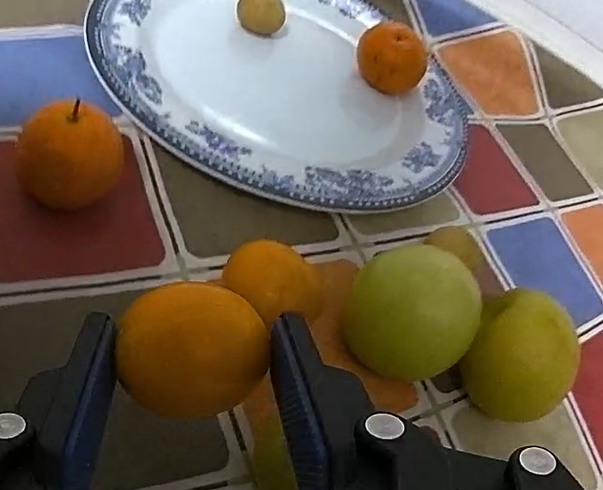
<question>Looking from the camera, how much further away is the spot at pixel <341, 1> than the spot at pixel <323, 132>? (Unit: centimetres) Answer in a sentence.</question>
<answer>The range offset of the spot at pixel <341, 1> beyond the spot at pixel <323, 132> is 8.0 cm.</answer>
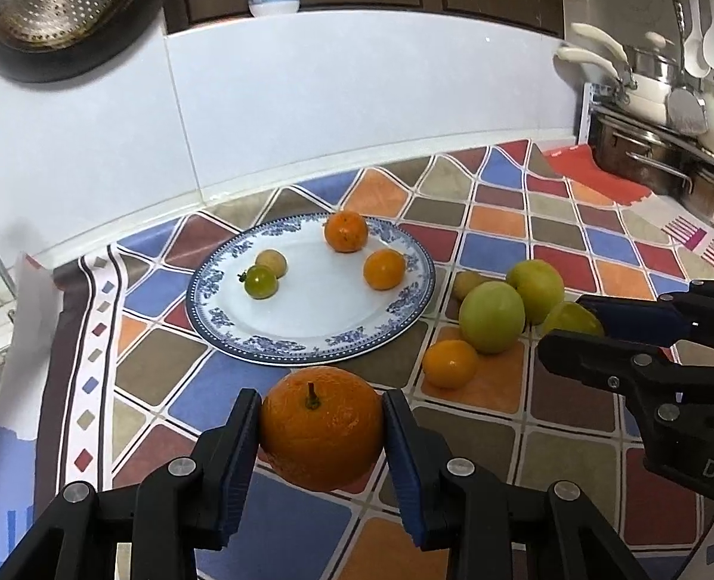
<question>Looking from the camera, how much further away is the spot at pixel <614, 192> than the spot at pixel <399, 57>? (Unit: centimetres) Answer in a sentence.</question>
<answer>The range offset of the spot at pixel <614, 192> beyond the spot at pixel <399, 57> is 9.6 cm.</answer>
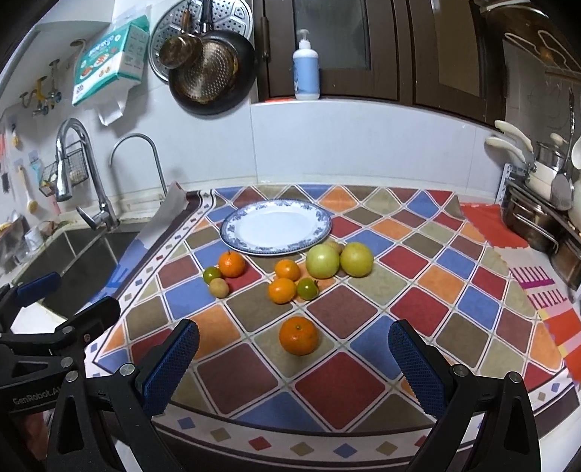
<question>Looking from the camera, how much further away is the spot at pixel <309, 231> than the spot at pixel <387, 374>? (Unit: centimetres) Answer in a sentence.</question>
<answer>The range offset of the spot at pixel <309, 231> beyond the spot at pixel <387, 374> is 24.3 cm.</answer>
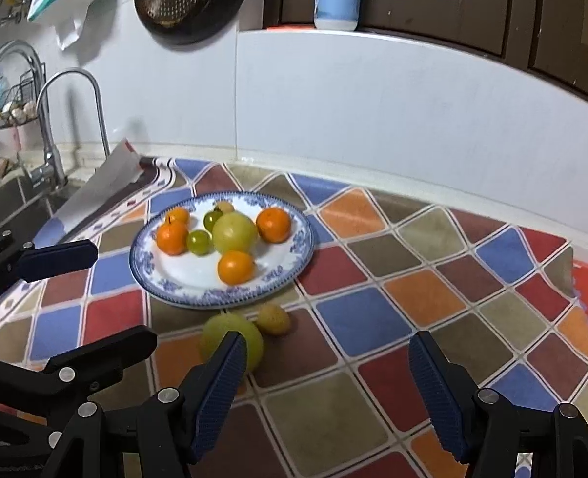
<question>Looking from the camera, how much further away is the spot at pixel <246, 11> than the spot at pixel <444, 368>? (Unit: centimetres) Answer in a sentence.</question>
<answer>The range offset of the spot at pixel <246, 11> beyond the spot at pixel <444, 368> is 26.6 cm.</answer>
